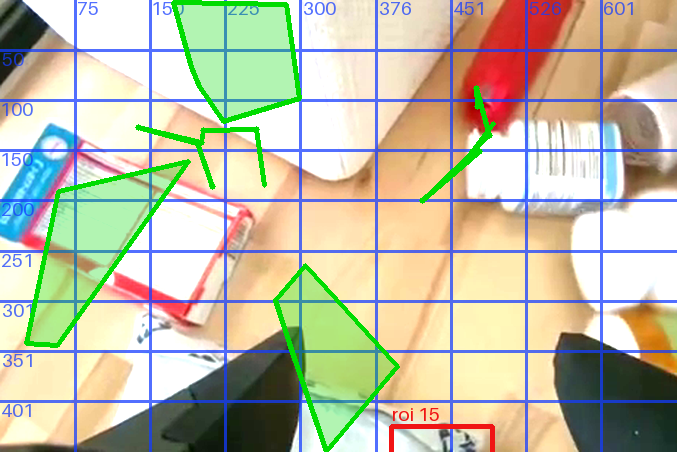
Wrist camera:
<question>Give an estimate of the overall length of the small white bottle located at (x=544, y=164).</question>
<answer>3.5 in.</answer>
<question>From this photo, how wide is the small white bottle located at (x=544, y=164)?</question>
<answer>2.2 in.</answer>
